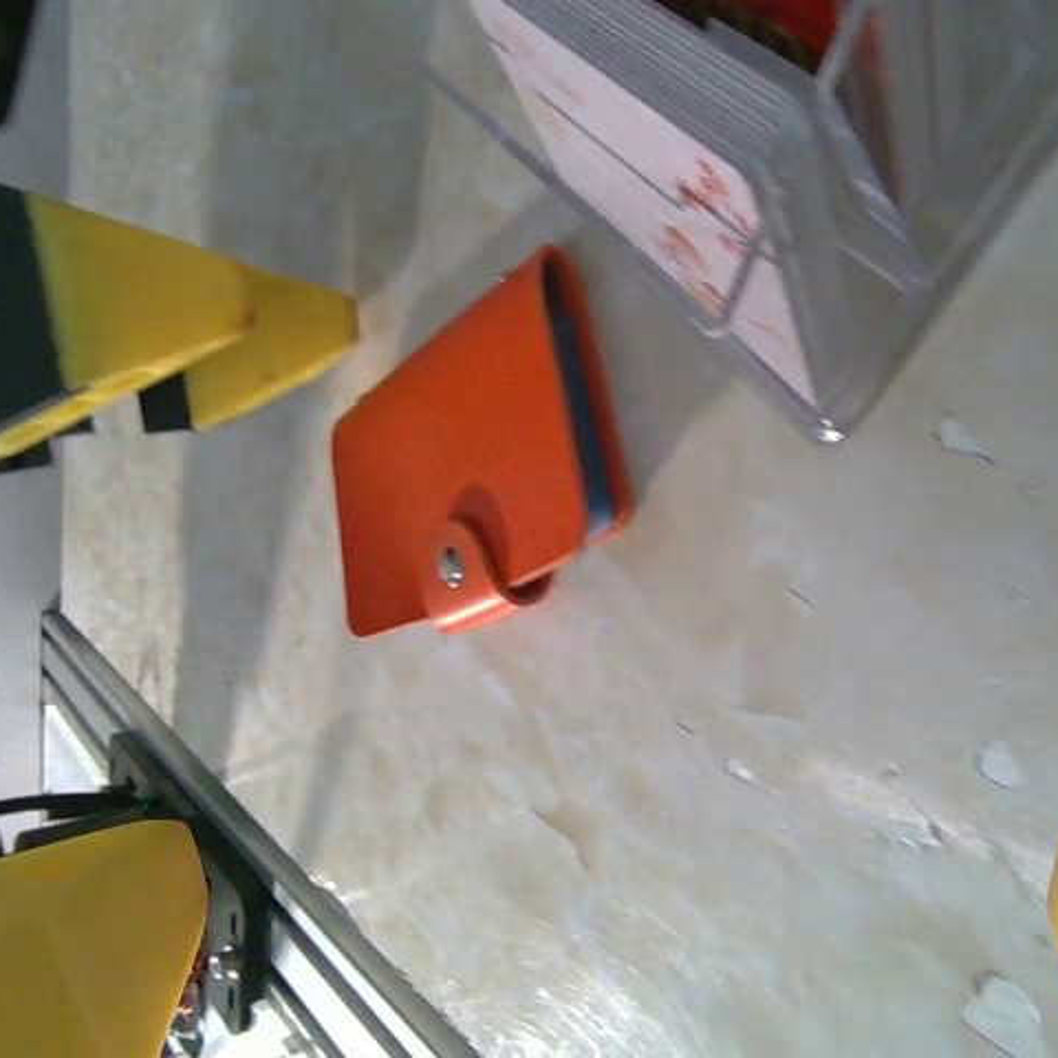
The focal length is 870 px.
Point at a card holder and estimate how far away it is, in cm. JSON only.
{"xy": [470, 474], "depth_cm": 21.8}
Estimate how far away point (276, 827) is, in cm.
35.0
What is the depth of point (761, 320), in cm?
13.7
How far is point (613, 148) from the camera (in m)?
0.145
